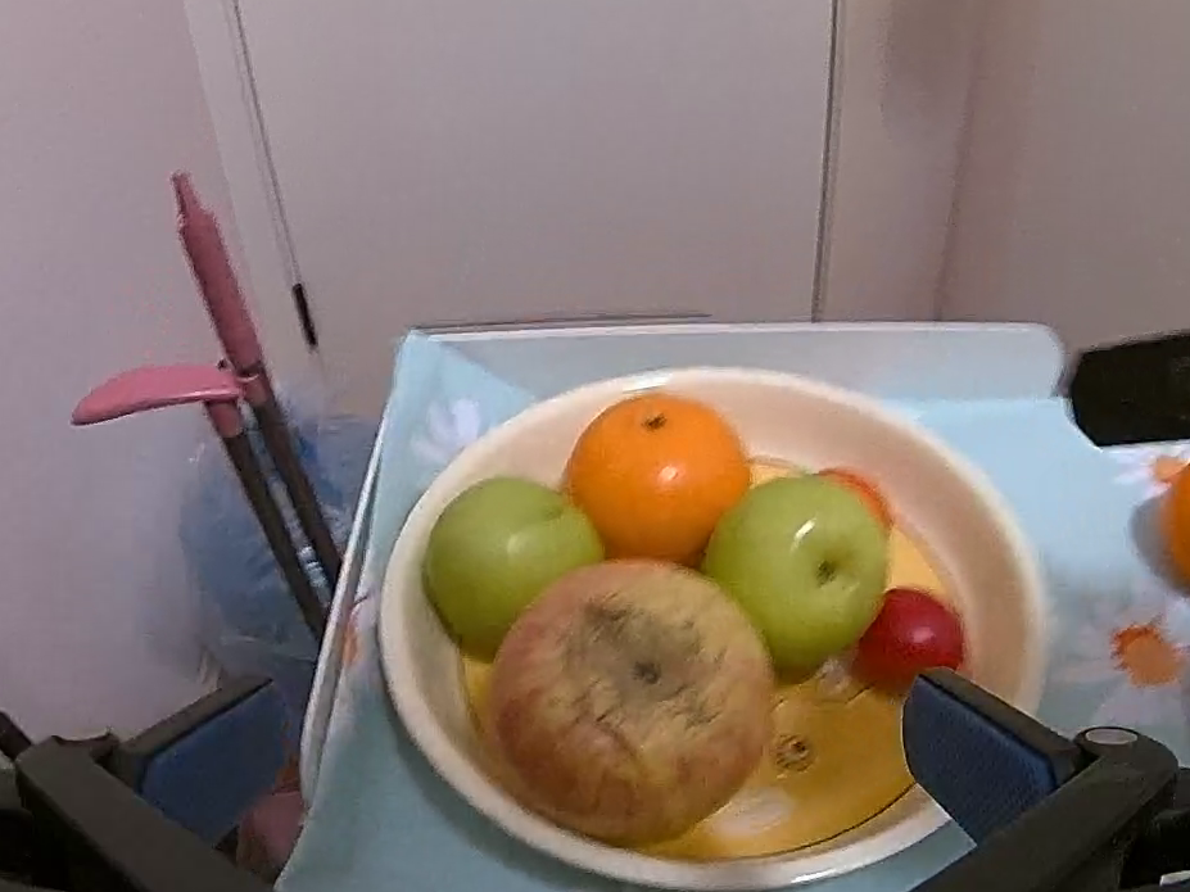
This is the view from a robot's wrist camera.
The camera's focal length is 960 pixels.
<question>Is there more horizontal room between the red cherry tomato at x=913, y=639 and the left edge of the photo than between it and the right edge?</question>
<answer>yes</answer>
<question>Does dragging the red cherry tomato at x=913, y=639 leftward take it away from the middle of the image?</question>
<answer>no</answer>
<question>Would a small pan to the right move the cream bowl at x=991, y=524 closer to the edge of the picture?</question>
<answer>no</answer>
